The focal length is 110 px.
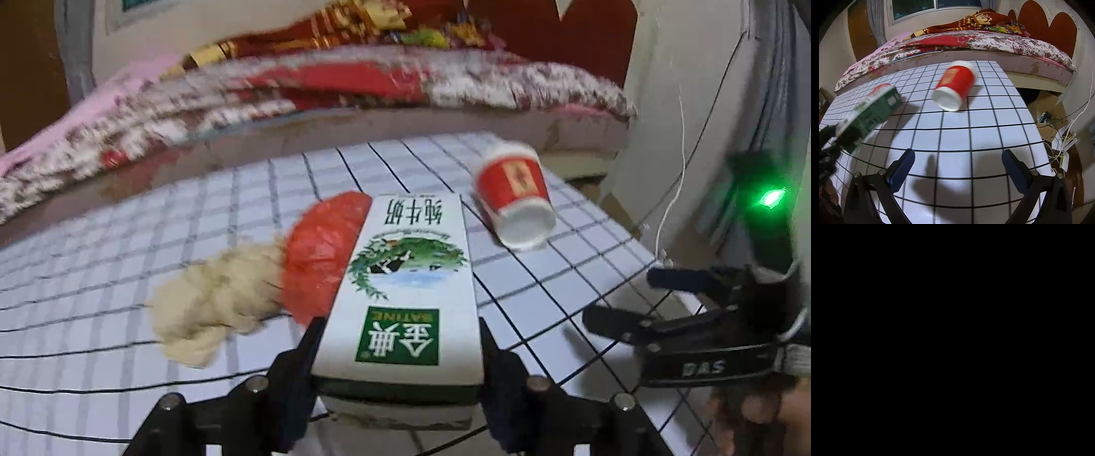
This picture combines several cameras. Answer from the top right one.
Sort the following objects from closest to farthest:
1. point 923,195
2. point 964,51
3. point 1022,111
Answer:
point 923,195
point 1022,111
point 964,51

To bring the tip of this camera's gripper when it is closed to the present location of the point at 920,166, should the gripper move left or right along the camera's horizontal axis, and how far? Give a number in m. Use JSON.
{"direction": "left", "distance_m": 0.052}

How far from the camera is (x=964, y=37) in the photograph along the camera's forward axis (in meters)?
0.361

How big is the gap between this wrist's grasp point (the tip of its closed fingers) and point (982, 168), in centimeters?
4.1

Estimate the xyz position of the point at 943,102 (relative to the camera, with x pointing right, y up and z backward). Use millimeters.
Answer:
(-24, 27, -177)

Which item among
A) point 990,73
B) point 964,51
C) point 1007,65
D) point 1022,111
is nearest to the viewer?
point 1022,111

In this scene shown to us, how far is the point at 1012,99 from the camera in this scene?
0.198 metres

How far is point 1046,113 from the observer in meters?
0.634

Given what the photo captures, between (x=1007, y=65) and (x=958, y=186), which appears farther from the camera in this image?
(x=1007, y=65)

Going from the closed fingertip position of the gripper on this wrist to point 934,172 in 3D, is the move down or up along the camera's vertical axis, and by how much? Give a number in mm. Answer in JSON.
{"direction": "down", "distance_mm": 34}

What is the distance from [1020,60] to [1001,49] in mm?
118

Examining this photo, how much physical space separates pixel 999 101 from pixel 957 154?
130mm

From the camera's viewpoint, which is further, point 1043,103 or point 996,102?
point 1043,103

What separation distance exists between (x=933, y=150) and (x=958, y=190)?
6.7 centimetres

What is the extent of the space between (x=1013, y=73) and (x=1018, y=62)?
0.066 m

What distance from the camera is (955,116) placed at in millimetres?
182

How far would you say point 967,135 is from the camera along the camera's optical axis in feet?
0.514

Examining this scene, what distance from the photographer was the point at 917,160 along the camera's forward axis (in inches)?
5.37

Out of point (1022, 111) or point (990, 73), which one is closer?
point (1022, 111)

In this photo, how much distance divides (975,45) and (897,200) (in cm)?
50.2

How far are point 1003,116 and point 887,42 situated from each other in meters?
1.713

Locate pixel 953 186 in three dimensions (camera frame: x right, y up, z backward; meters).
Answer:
(-0.006, -0.083, -0.111)

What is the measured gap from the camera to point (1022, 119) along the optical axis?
0.539ft

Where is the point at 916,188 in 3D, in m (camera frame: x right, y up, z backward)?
(-0.055, -0.091, -0.110)

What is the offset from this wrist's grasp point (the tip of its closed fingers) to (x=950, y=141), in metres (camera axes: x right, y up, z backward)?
(-0.011, 0.004, -0.023)

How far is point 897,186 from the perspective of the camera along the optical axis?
6.3 cm

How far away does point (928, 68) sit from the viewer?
1.104 feet
